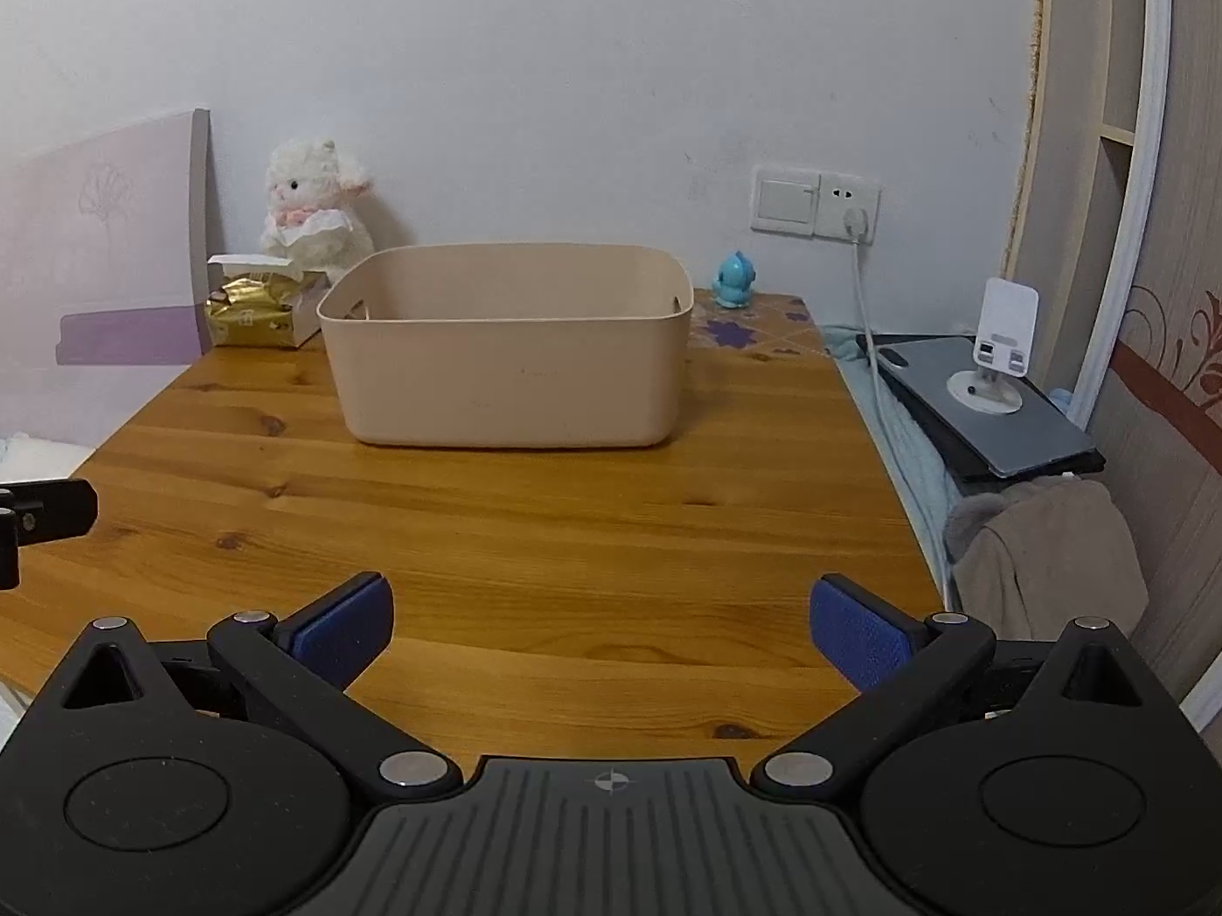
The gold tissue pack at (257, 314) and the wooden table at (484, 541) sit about 46.0 cm from each other.
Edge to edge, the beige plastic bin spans 27.6 cm.
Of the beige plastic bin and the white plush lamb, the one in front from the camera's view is the beige plastic bin.
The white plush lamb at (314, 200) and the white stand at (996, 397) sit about 88.7 cm from each other.
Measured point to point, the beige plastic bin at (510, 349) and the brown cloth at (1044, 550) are 53.5 cm apart.
